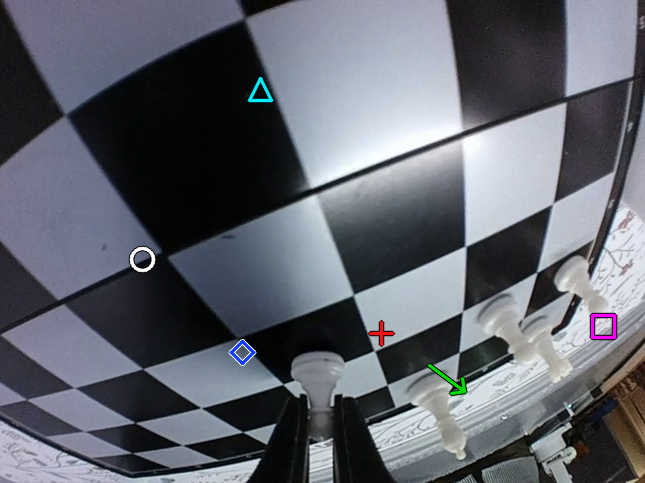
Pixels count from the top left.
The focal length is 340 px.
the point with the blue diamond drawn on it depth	3 inches
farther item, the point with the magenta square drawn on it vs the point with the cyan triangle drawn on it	The point with the magenta square drawn on it
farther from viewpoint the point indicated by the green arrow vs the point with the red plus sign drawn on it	The point indicated by the green arrow
